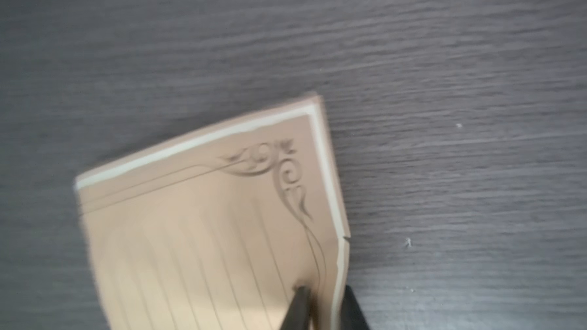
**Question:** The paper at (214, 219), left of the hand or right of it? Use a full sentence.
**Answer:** Aligning the TCP with the paper at (214, 219) requires a shift to the left.

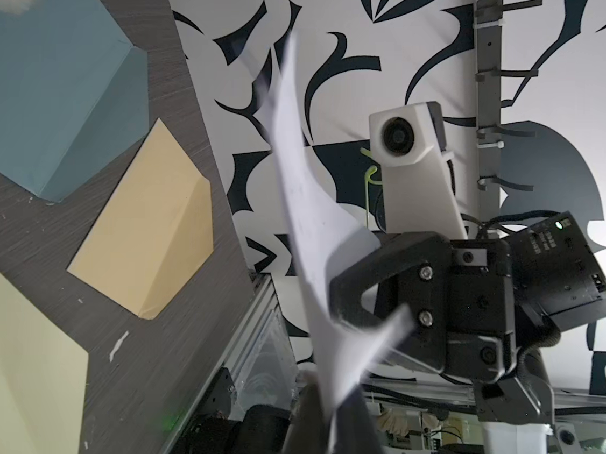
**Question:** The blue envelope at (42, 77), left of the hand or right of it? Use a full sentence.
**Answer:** Aligning the TCP with the blue envelope at (42, 77) requires a shift to the left.

